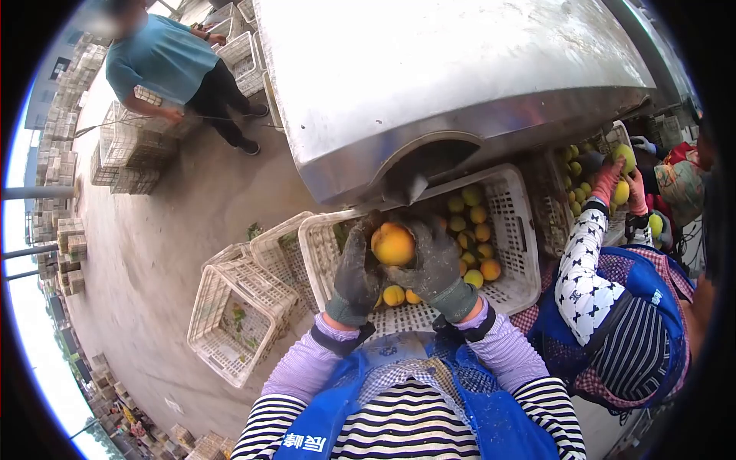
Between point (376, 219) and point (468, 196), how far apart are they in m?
0.47

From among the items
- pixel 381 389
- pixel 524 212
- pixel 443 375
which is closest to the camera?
pixel 381 389

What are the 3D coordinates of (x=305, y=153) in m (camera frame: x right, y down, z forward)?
(-0.051, -0.066, 0.196)

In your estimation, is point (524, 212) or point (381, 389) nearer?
point (381, 389)

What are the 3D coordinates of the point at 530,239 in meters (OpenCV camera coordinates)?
(0.399, 0.027, 0.454)

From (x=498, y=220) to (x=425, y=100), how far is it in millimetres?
555

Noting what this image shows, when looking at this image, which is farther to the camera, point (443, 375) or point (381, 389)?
point (443, 375)

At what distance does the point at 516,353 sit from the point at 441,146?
1.221 feet

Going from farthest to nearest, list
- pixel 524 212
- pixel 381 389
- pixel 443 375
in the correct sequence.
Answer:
pixel 524 212 → pixel 443 375 → pixel 381 389

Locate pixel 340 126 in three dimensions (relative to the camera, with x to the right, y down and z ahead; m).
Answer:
(-0.019, -0.088, 0.189)

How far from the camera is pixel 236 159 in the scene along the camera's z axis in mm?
1506

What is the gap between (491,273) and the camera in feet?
2.03

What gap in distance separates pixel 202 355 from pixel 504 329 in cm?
124.0

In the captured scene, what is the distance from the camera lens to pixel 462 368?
10.61 inches

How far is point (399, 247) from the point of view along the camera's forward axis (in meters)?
0.31

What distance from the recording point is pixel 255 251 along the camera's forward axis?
1.03 m

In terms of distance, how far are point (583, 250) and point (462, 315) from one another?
28.5 centimetres

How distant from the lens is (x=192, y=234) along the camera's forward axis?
1694 millimetres

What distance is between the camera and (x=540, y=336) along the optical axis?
0.37 m

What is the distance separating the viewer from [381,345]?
41.0 cm

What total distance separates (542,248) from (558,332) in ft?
1.33

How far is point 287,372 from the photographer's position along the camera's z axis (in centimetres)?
30.8
